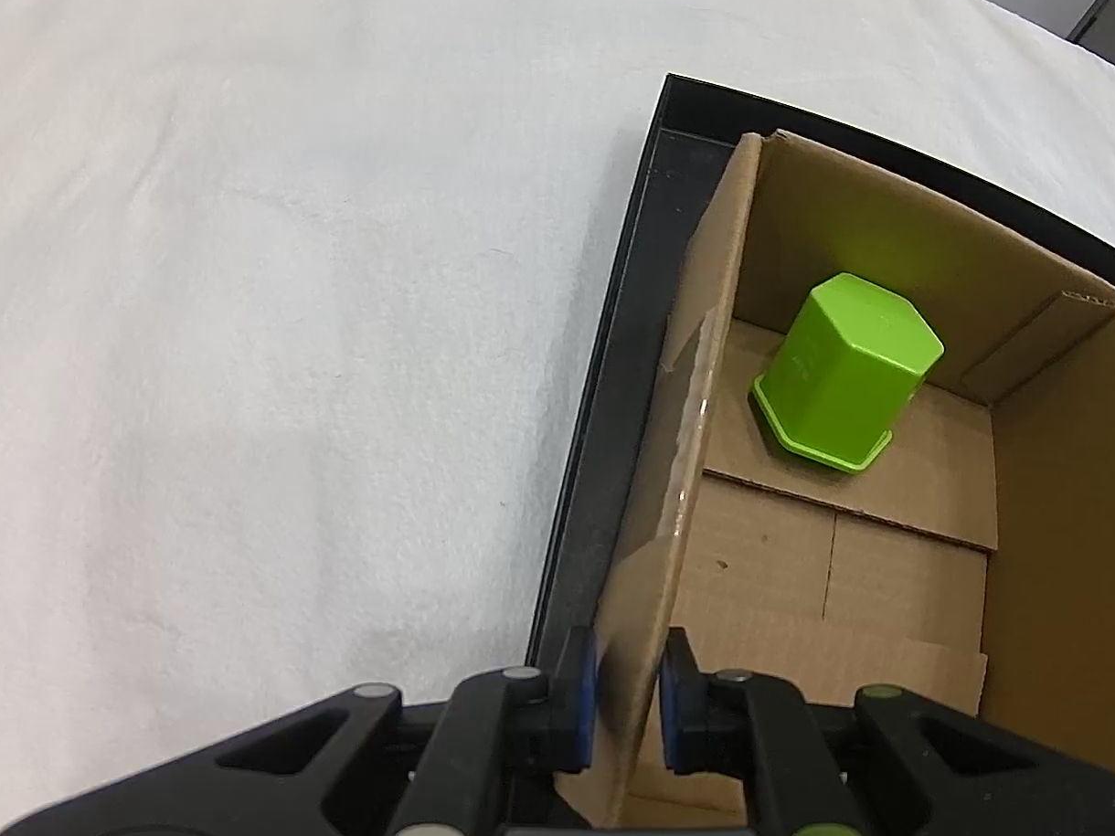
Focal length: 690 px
If you use the cardboard box near column 984, row 571 as a reference, is the white cloth near column 269, row 183 on the left or the right in the photo?
A. left
B. right
A
Taking the green hexagonal cup as reference, does the white cloth near column 269, row 183 lie to the right or left of it in the picture?
A. left
B. right
A
Considering the gripper fingers open to 0.058 metres, is the green hexagonal cup too wide to fit between them?
A. No
B. Yes
A
In image coordinates, must the white cloth near column 269, row 183 move up or down to reach the green hexagonal cup?
A. down
B. up
A
The cardboard box near column 984, row 571 won't move. To reach it, does the green hexagonal cup go up or down in the image?
A. down
B. up
A
